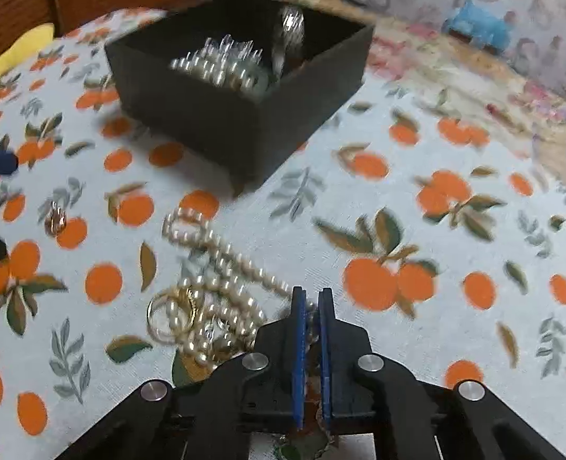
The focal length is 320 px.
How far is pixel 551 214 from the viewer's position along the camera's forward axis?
16.9 cm

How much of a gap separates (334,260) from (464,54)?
1207mm

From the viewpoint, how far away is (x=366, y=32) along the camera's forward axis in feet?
0.560

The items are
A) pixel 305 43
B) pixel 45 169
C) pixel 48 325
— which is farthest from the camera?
pixel 305 43

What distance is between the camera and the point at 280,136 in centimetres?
15.6

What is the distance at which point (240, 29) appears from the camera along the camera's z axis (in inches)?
9.10

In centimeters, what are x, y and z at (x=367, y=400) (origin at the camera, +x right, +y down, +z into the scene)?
(2.0, 4.2, 6.9)

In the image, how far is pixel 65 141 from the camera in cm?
18.8

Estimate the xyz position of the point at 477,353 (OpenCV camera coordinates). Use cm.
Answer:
(8.8, 5.8, 12.2)

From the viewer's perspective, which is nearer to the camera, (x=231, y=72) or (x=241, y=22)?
(x=231, y=72)

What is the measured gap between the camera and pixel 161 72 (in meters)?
0.142

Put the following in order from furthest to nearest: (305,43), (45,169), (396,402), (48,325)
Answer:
(305,43) → (45,169) → (48,325) → (396,402)

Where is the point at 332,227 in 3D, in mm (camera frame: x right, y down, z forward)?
(24, -1, 158)

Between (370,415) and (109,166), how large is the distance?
0.186m

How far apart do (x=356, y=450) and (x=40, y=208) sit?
208 millimetres

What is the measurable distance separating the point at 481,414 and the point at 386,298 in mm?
84

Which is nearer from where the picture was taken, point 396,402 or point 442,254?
point 396,402

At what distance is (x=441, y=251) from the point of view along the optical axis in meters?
0.152

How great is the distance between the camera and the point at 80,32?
1.002 feet

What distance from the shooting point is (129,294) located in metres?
0.134

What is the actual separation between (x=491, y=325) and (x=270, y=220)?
0.400 feet

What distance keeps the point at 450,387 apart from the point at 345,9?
136.4cm

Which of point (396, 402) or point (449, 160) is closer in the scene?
point (396, 402)
